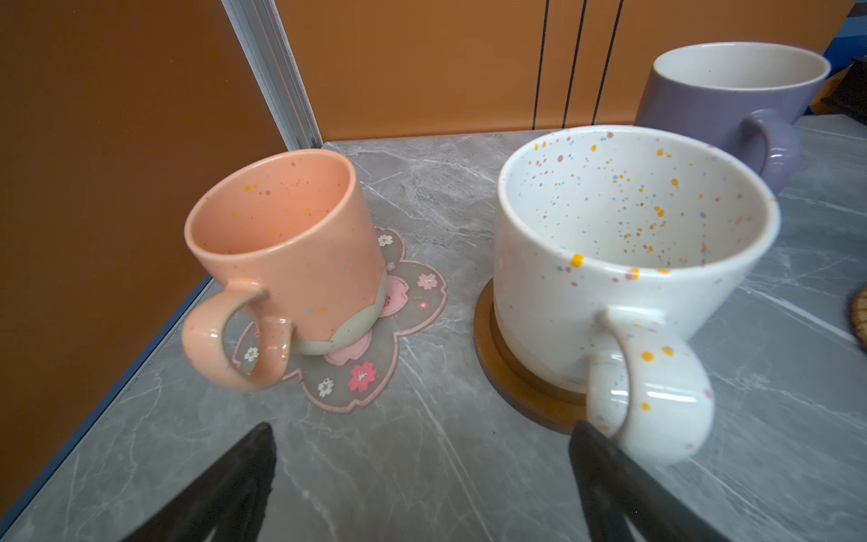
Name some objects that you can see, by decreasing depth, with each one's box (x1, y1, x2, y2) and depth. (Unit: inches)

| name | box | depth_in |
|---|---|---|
| flower-shaped coaster | [232, 228, 447, 413] | 7.5 |
| white speckled mug | [494, 126, 780, 463] | 6.8 |
| purple mug | [635, 42, 830, 193] | 6.8 |
| peach mug | [182, 150, 387, 391] | 6.7 |
| round wooden coaster | [474, 280, 586, 435] | 6.1 |

